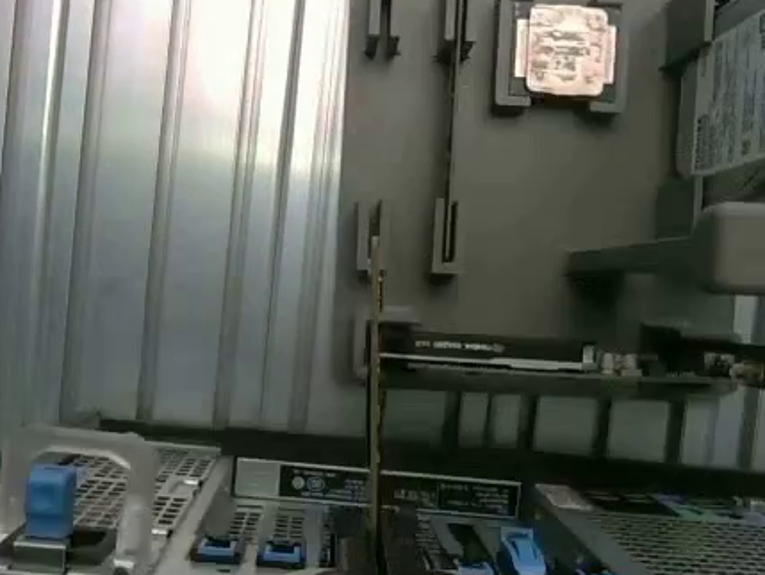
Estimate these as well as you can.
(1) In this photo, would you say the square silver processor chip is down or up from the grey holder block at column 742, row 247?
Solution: Up.
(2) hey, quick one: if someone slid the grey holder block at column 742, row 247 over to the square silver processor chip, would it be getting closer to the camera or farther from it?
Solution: Farther.
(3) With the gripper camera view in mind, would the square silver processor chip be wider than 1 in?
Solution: Yes.
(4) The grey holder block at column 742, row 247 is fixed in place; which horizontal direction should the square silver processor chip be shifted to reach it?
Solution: Right.
